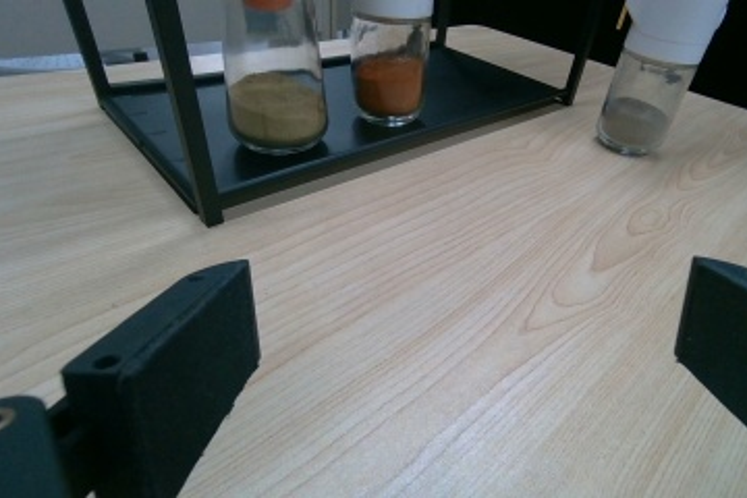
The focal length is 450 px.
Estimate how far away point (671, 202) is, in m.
0.345
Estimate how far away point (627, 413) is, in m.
0.187
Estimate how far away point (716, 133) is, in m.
0.476
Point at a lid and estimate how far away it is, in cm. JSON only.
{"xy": [673, 25], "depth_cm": 32.9}
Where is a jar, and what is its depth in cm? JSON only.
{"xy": [277, 106], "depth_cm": 28.6}
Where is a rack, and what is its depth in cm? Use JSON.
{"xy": [181, 104], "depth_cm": 21.7}
